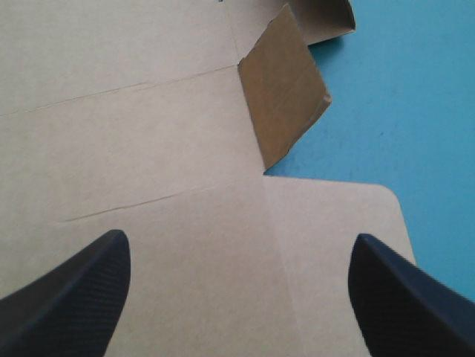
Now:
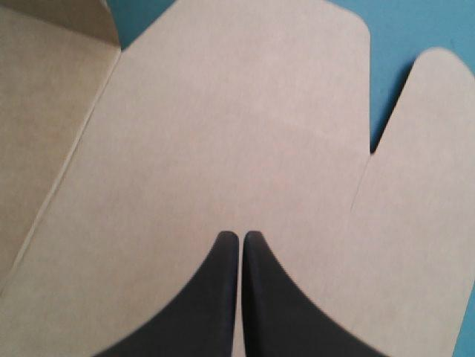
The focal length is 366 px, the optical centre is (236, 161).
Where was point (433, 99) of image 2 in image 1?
[188, 31]
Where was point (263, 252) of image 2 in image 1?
on the gripper
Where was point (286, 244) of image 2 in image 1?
[94, 183]
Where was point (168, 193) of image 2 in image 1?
out of view
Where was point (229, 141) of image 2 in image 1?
[26, 119]
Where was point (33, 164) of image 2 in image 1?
out of view
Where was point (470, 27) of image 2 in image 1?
out of view
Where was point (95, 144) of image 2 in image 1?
out of view
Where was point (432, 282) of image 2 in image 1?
[225, 173]
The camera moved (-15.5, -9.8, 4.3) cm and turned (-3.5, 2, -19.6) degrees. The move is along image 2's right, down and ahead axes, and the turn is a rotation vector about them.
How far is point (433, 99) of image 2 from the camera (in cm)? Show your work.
Same point in image 1: (188, 31)
Lens distortion: small
With the camera's turn undone = (188, 31) rotated by (3.5, -2, 19.6) degrees = (225, -6)
Parallax in x = 225 - 433 = -208 px
Pixels from centre = 225 - 236 = -11 px
Depth = (focal length · move right - pixels from centre · move ahead) / parallax = (366 · (-15.5) - (-11) · 4.3) / (-208) = (-5673 - (-47.3)) / (-208) = -5625.7 / (-208) = 27.0 cm
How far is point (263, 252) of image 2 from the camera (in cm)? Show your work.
Same point in image 1: it moves with the camera, so can't triangulate
Estimated depth ≈ 10.2 cm
